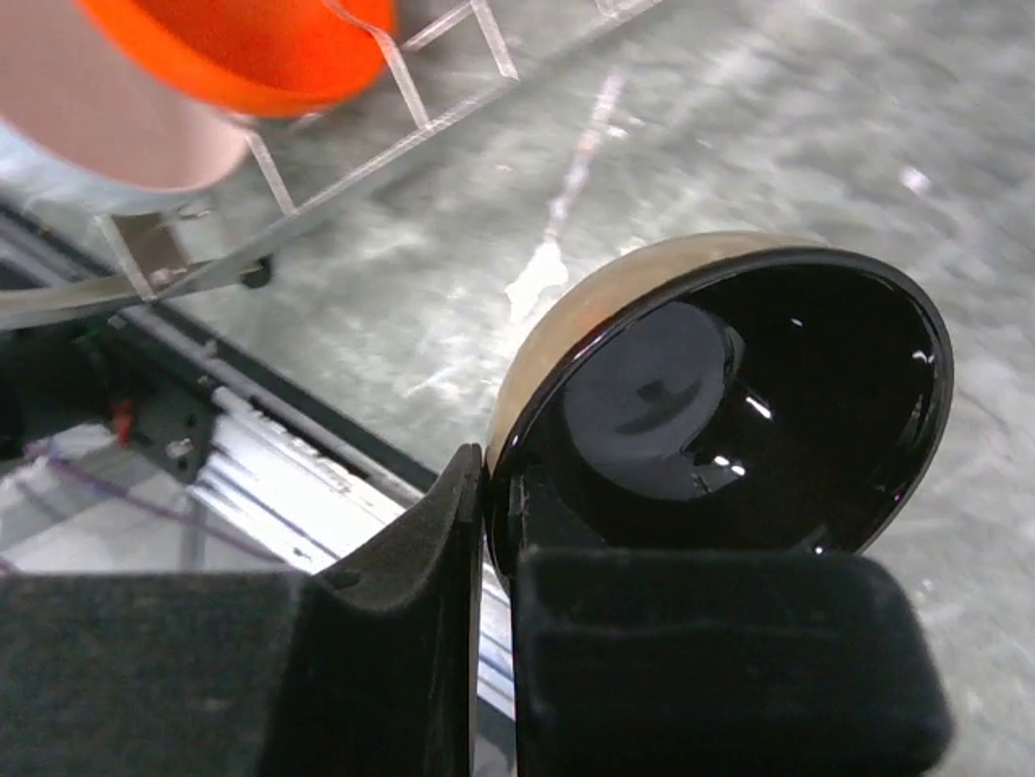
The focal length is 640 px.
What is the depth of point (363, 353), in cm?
34.2
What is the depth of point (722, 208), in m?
0.25
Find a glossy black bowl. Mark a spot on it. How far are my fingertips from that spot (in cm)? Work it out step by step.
Where the fingertips would meet: pixel (516, 456), depth ≈ 14.9 cm
Glossy black bowl: pixel (735, 389), depth ≈ 18.3 cm
Forward = object depth − fingertip depth = 18.3 − 14.9 = 3.4 cm
Right of the fingertips ≈ 6.2 cm
Down from the fingertips ≈ -1.5 cm
Total distance = √(forward² + right² + down²) = √(3.4² + 6.2² + (-1.5)²) = 7.2 cm
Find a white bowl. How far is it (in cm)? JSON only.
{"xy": [99, 138], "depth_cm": 21.6}
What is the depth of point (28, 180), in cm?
20.4
